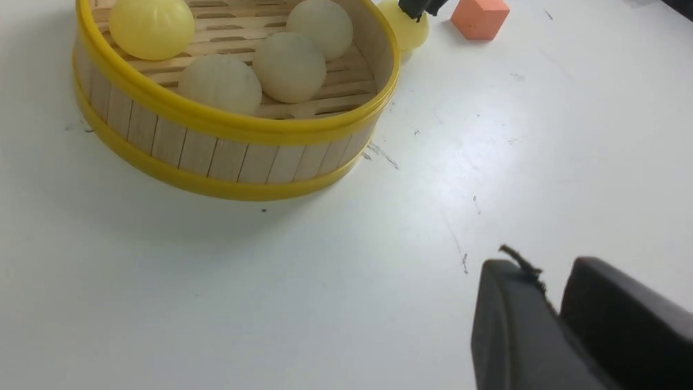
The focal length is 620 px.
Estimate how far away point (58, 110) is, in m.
0.406
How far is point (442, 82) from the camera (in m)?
0.555
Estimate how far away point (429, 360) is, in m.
0.356
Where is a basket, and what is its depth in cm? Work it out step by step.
Pixel: (226, 155)
Endpoints: (77, 36), (390, 95)
Apparent size = √((390 − 77)² + (95 − 36)²) = 319 px
Actual size ≈ 19.7 cm
Distance from the camera = focal length × actual size ÷ apparent size = 620 × 19.7 ÷ 319 = 38.3 cm
